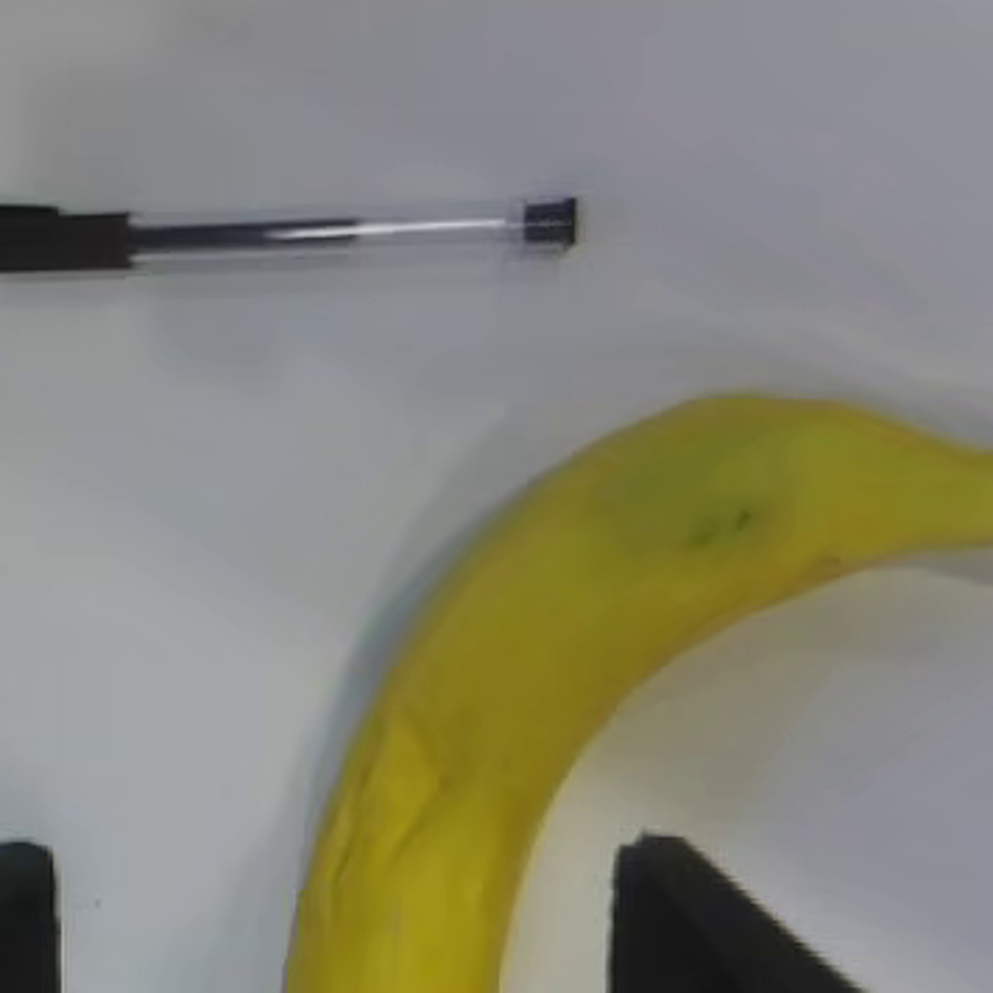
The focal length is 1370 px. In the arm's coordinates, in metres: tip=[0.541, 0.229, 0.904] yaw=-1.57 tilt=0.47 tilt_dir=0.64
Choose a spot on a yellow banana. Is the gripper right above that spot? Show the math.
Yellow banana: pixel (528, 709)
Spot straight below the gripper: (498, 790)
Offset right in the image ≈ 0.005 m
Offset up in the image ≈ 0.013 m
Image right, in the arm's axes = (cos(yaw), sin(yaw)) = (cos(-1.57), sin(-1.57)) = (0.001, -1.000)
Image up, in the arm's axes = (-sin(yaw), cos(yaw)) = (1.000, 0.001)
Move = offset right × image right + offset up × image up = 0.005 × (0.001, -1.000) + 0.013 × (1.000, 0.001) = (0.013, -0.005) m
Target = tip + move = (0.541, 0.229) + (0.013, -0.005) = (0.554, 0.224) m
Distance to move = √(0.013² + (-0.005)²) = 0.014 m
Lined up (within 0.02 m)? 0.014 < 0.02, so yes
